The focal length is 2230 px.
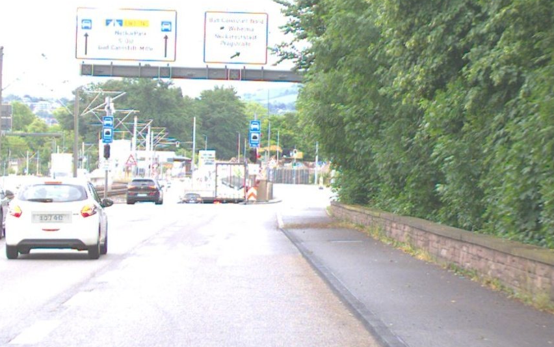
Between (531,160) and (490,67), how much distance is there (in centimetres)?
434

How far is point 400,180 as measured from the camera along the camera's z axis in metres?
58.9

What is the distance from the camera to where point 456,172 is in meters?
49.5

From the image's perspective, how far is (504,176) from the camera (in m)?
35.2

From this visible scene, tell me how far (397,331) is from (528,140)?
13.4 m

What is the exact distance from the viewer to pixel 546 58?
2876cm

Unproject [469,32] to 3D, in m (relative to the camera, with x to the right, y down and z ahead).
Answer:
(2.94, -2.14, 34.15)

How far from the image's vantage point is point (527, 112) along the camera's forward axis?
32.9 meters

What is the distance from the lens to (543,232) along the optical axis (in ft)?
94.7

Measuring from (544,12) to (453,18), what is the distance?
7260 mm

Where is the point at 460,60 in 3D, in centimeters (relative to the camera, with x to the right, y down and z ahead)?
(280, -171, 3410)

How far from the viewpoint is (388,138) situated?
60556mm

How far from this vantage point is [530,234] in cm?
3024

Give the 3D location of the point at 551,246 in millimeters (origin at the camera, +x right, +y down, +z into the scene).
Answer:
(3138, 827, 25512)

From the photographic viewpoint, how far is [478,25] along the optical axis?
34157 millimetres
